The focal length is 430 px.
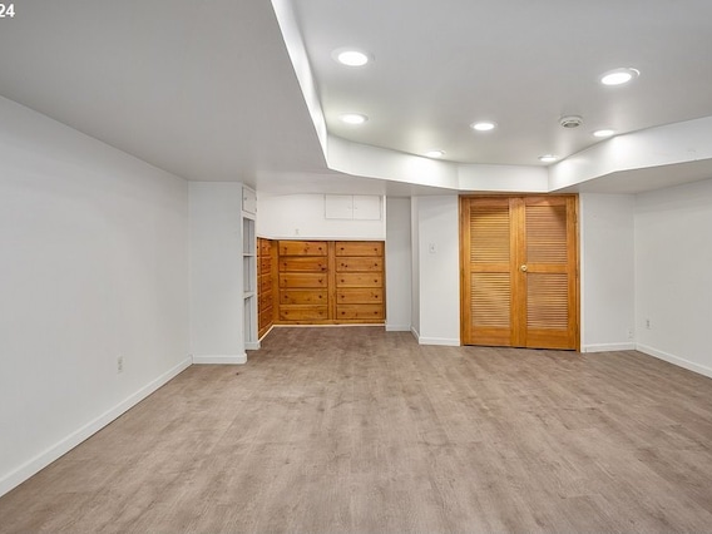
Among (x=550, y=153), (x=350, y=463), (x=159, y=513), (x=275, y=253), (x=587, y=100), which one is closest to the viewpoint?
(x=159, y=513)

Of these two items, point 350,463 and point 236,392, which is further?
point 236,392

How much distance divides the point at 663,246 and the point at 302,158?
405 cm

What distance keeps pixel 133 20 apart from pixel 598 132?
11.9 ft

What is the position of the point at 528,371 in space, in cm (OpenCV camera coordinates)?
(175, 106, 431)

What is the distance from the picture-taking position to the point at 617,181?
4247 mm

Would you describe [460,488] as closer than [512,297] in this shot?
Yes

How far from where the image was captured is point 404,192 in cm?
511

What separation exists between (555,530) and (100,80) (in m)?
2.83

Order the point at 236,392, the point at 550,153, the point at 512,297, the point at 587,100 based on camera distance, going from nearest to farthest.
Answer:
the point at 587,100
the point at 236,392
the point at 550,153
the point at 512,297

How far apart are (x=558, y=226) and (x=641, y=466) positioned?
11.1ft

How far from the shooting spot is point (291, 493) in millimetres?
2147

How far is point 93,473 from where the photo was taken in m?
2.36

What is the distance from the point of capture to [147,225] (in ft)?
12.1

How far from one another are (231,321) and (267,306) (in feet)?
7.21

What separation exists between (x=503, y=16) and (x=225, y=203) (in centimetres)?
352

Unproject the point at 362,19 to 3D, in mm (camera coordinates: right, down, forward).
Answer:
(30, -1075, 1850)

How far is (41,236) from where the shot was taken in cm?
245

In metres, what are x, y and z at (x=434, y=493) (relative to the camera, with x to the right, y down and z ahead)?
(0.39, 1.13, 2.13)

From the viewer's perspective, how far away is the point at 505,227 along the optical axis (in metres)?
5.34

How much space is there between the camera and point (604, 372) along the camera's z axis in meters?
4.25

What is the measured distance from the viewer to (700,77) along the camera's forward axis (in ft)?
8.22
